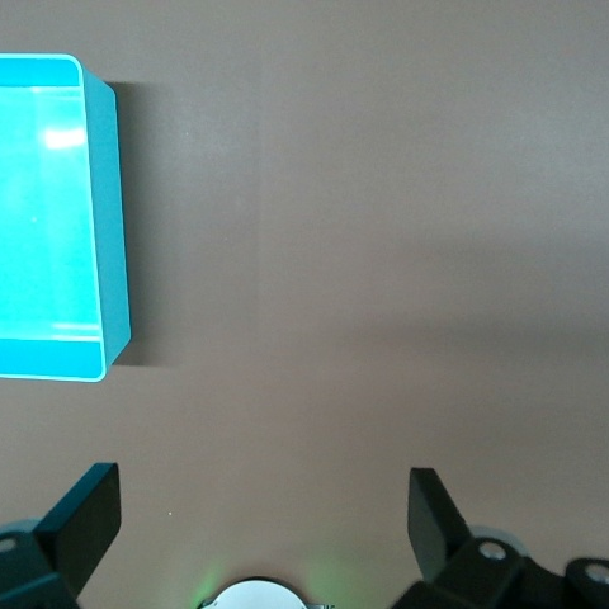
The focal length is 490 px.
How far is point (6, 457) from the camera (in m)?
0.662
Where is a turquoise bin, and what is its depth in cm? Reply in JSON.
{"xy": [8, 286], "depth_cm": 60.9}
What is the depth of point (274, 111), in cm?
54.8
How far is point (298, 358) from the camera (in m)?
0.613
